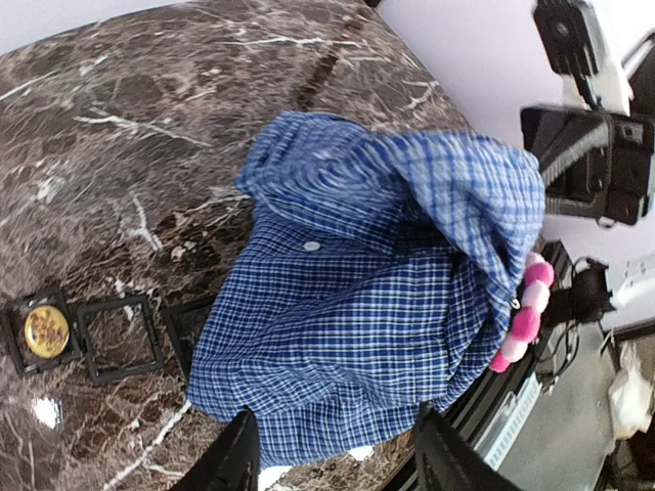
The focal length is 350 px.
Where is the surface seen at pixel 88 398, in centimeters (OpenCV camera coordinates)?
(-20.6, 13.6, 24.0)

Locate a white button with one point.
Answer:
[312,247]

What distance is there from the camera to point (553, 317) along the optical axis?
519 millimetres

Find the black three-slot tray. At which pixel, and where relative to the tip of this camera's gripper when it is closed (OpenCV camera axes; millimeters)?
(121,339), offset (-183, 32, 180)

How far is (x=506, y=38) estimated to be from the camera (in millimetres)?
550

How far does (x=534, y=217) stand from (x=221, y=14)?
1.771 feet

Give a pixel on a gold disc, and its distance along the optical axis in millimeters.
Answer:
(46, 329), 231 millimeters

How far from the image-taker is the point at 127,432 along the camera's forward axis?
0.246m

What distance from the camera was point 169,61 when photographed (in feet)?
1.280

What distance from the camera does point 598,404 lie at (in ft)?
1.881

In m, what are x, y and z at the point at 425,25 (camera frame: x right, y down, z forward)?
(0.229, -0.488, 0.658)

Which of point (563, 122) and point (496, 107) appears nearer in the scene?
point (563, 122)

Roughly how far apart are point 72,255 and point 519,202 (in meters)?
0.351

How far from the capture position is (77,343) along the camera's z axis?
0.245m

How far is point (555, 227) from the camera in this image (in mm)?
675

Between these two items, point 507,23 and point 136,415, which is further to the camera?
point 507,23

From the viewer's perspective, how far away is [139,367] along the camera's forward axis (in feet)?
0.887

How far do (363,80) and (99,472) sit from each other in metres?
0.633

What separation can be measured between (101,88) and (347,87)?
1.179 feet

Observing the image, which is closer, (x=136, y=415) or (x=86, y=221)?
(x=136, y=415)
